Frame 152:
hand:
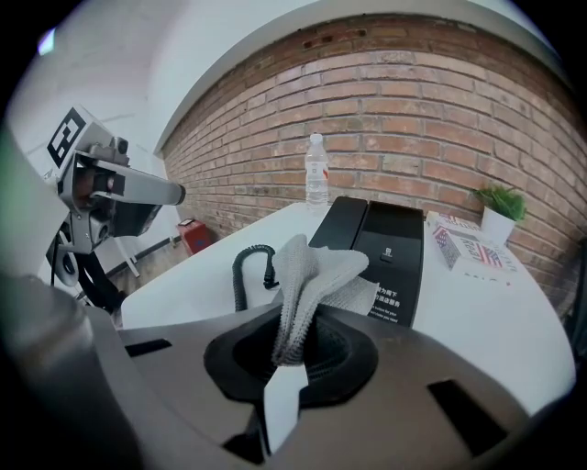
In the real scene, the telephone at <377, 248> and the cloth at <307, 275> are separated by 8.0 cm, point to point.
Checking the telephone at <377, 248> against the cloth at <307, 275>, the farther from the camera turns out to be the telephone.
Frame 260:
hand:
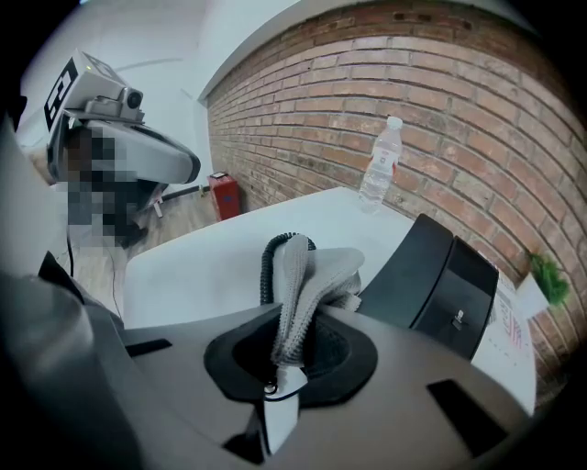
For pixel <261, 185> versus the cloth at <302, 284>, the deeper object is pixel <261, 185>.
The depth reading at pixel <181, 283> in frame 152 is 18.7 cm.
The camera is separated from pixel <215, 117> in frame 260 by 119.1 cm.
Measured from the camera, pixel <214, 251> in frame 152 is 26.8 cm away.
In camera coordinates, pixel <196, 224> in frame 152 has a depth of 103.2 cm.
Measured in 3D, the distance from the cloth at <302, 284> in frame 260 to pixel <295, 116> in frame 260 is 69.1 cm.
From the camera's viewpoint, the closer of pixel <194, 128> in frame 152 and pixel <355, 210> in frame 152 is pixel <355, 210> in frame 152.
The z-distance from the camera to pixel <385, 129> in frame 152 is 30.3 cm.
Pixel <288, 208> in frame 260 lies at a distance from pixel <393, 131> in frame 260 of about 28.3 cm.
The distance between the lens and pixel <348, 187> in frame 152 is 44.0 cm.
